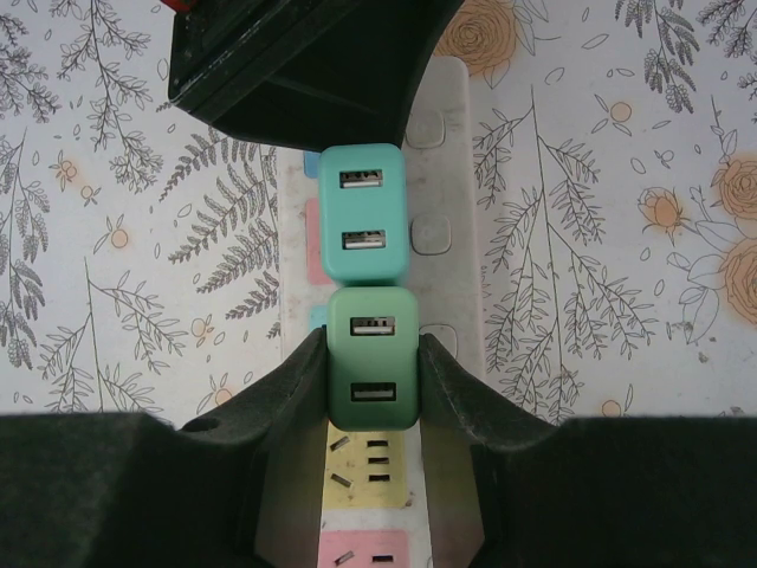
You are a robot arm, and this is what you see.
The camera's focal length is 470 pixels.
Determine the length of the teal plug located at <361, 213>. Use m. Roughly is fine. Answer in a sentence. It measures roughly 0.04 m.
Camera-to-green USB plug located at <373, 359> range in m? Roughly is fine. Tell me briefly. 0.13 m.
